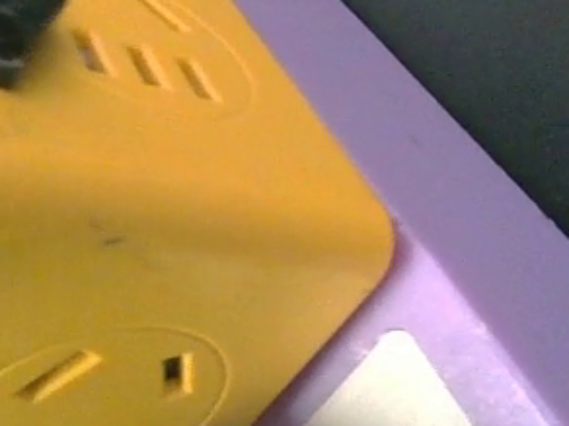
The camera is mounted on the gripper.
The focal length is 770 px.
viewer distance to the surface at [382, 201]: 8.9 cm
the surface at [281, 214] depth estimate: 7.4 cm
point-to-point distance the surface at [277, 37]–the surface at [137, 177]: 5.5 cm
the surface at [137, 177] vs the surface at [250, 72] closest: the surface at [137, 177]
